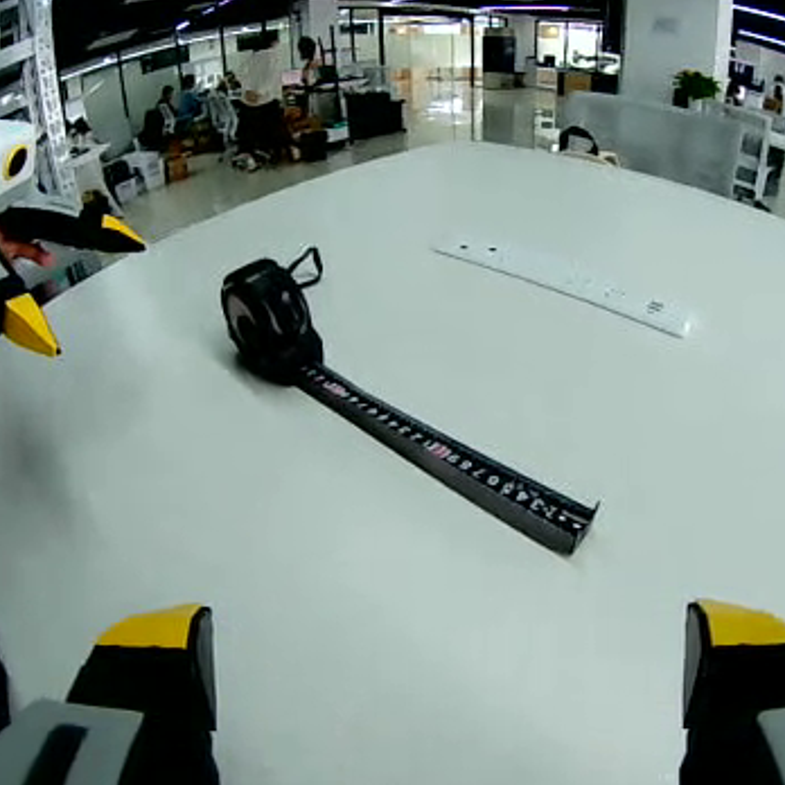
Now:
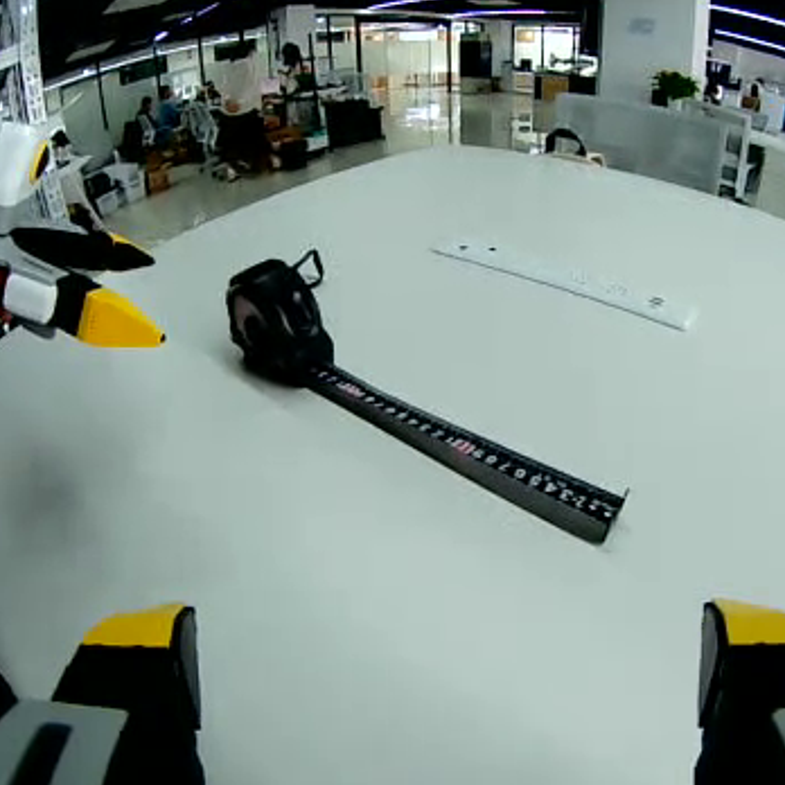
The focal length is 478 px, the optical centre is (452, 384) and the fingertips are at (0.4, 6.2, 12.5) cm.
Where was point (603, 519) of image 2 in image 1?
[572, 531]
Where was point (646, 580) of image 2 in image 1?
[619, 592]
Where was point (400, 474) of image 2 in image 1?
[380, 478]
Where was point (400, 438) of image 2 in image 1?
[381, 440]
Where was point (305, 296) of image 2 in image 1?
[294, 296]
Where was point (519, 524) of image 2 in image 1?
[493, 532]
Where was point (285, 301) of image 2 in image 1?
[274, 300]
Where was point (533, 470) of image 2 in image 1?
[506, 477]
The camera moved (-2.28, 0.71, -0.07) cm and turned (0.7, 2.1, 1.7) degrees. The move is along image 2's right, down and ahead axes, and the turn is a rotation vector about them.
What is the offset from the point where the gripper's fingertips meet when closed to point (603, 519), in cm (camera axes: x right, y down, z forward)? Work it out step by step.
Match in image 1: (572, 531)
Lens distortion: small
Without the rotation = (572, 531) rotated by (-0.7, -2.1, -1.7) degrees = (558, 533)
Parallax in x = 558 - 603 = -45 px
Pixels from centre = 558 - 452 = 106 px
Depth = (focal length * move right - pixels from centre * move ahead) / parallax = (478 * (-2.28) - 106 * (-0.07)) / (-45) = (-1089.84 - (-7.42)) / (-45) = -1082.42 / (-45) = 24.1 cm
Right of the camera ≈ 8.1 cm
Down from the camera ≈ 7.3 cm
From the fingertips = (right, down, depth) - fingertips = (8.1, 7.3, 24.1) - (0.4, 6.2, 12.5) = (7.7, 1.1, 11.6) cm
Between the fingers? no
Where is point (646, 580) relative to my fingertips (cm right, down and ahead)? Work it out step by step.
Match in image 1: (619, 592)
Lens distortion: too large to triangulate
Depth ≈ 22.2 cm
Right of the camera ≈ 10.2 cm
Down from the camera ≈ 10.4 cm
From the fingertips = (right, down, depth) - fingertips = (10.2, 10.4, 22.2) - (0.4, 6.2, 12.5) = (9.8, 4.2, 9.7) cm
Between the fingers? no
